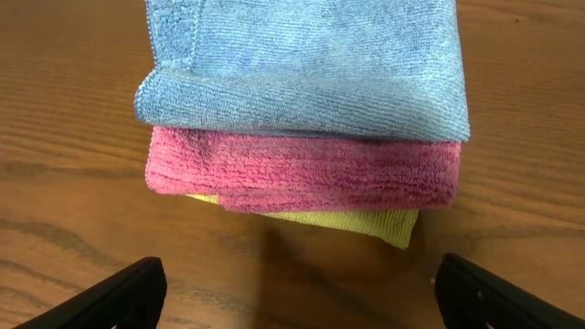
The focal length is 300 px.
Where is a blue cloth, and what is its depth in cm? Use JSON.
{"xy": [335, 68], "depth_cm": 14.0}
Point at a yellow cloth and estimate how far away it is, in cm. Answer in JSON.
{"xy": [387, 224], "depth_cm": 16.3}
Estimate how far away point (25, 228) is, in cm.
19.7
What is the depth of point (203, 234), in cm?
18.7
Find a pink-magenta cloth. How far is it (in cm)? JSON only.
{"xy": [271, 174], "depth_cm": 14.4}
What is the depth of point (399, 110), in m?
0.13
